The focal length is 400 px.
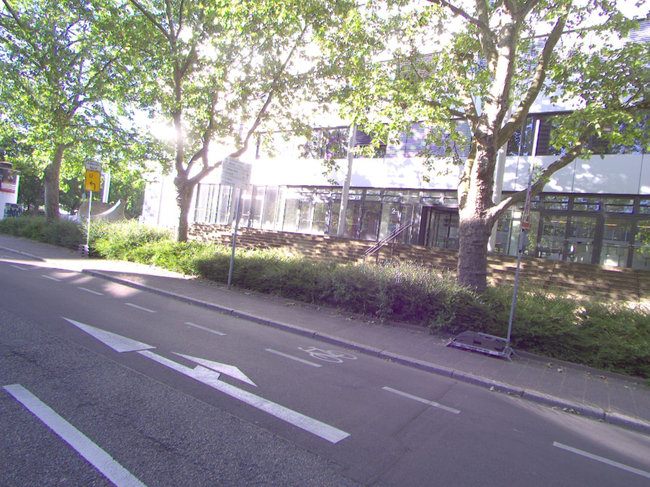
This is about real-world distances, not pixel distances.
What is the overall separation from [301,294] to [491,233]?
490 cm

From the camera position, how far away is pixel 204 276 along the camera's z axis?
495 inches

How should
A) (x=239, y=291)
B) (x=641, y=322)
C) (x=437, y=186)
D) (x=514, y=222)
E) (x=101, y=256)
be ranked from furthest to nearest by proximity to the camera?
1. (x=437, y=186)
2. (x=514, y=222)
3. (x=101, y=256)
4. (x=239, y=291)
5. (x=641, y=322)

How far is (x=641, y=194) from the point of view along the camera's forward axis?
1638 cm

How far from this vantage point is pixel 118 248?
49.5 ft

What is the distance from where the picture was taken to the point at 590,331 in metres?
7.22

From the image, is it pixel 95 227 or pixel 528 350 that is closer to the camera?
pixel 528 350

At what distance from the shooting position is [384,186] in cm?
2352

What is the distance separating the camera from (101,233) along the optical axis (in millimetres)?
16411

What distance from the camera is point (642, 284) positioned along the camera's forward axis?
12222 mm

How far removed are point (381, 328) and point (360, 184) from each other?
17.0 metres

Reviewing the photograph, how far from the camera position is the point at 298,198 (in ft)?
90.3

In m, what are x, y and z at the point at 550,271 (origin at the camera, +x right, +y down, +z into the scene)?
(8.21, 0.97, 14.06)

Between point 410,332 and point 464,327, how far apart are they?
110 centimetres

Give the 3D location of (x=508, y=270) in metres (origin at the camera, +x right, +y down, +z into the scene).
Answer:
(6.88, 0.96, 14.59)

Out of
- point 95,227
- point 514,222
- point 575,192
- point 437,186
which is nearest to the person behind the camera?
point 95,227

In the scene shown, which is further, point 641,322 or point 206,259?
point 206,259

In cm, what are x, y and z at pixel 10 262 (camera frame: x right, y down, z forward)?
(-946, 56, 1271)

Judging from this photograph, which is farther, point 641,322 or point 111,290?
point 111,290

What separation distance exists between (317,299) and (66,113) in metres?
14.1

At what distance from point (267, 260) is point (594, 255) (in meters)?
14.8

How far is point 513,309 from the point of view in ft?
26.3

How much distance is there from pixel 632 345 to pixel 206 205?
30.6m
